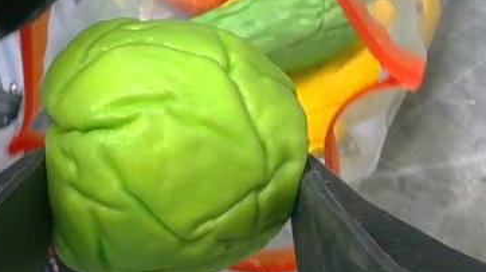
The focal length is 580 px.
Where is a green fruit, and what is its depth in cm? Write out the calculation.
Pixel: (179, 123)
Opposite edges: (45, 156), (307, 145)
Size in pixels = √((307 - 45)² + (156 - 145)²) = 262 px
Actual size ≈ 5.9 cm
Depth = focal length × actual size / size in pixels = 580 × 5.9 / 262 = 13.1 cm
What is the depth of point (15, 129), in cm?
29.4
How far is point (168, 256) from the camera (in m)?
0.126
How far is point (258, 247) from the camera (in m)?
0.133
